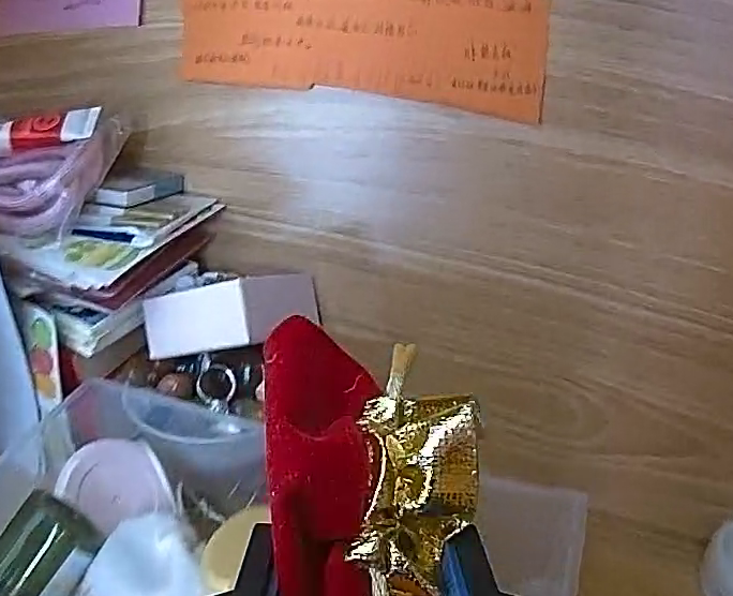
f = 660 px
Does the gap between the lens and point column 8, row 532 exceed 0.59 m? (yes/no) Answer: no
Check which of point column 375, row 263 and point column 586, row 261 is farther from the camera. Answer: point column 375, row 263
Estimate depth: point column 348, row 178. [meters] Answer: 0.353 m
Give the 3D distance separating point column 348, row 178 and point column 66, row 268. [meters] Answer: 0.155 m
